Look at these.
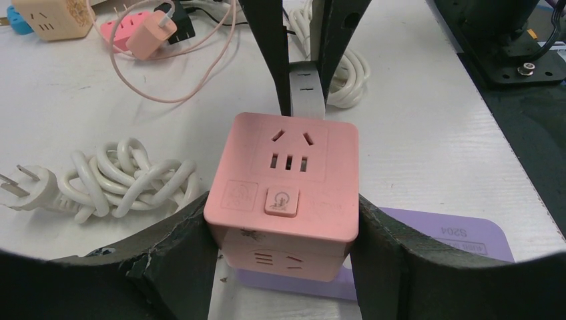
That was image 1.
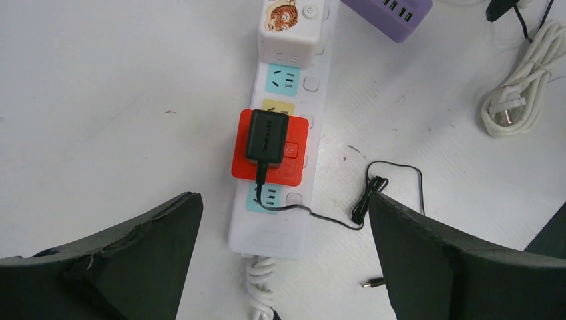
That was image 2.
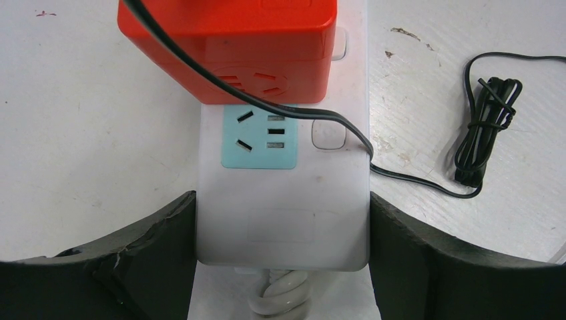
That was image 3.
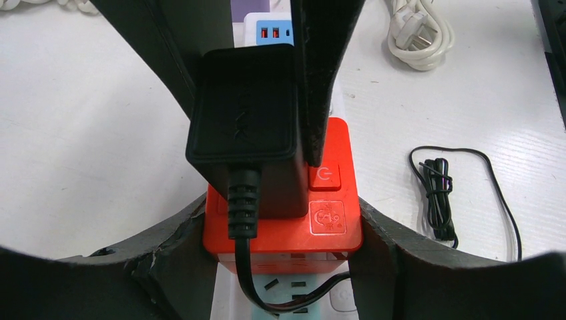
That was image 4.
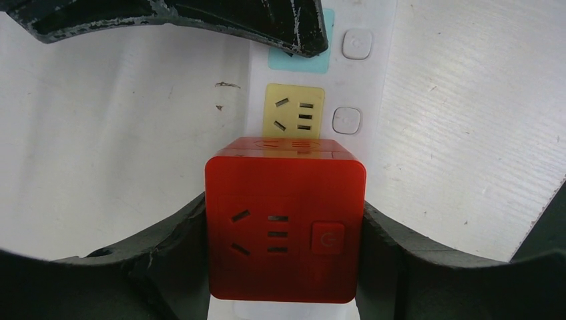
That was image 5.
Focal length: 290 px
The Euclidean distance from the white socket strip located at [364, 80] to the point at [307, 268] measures 10.5 cm.
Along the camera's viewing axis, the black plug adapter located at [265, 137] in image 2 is 20.4 cm out.
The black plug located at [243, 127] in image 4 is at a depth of 7.3 cm.
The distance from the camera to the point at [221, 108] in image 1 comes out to 30.5 cm.
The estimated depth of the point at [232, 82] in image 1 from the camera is 32.7 cm.
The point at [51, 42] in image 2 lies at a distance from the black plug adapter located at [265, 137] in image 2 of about 28.1 cm.
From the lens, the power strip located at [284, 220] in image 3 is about 11.9 cm away.
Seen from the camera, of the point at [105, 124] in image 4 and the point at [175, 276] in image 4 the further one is the point at [105, 124] in image 4.
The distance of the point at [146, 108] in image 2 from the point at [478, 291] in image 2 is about 32.8 cm.
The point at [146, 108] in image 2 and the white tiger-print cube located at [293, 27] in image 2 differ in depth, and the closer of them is the white tiger-print cube located at [293, 27] in image 2.
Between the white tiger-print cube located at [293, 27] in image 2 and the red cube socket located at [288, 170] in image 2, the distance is 12.0 cm.
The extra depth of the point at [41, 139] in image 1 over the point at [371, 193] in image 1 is 4.3 cm.
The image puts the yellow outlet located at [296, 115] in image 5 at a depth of 16.9 cm.
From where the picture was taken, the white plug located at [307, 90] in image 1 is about 16.3 cm away.
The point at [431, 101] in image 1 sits 29.9 cm from the camera.
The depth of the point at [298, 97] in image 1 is 16.1 cm.
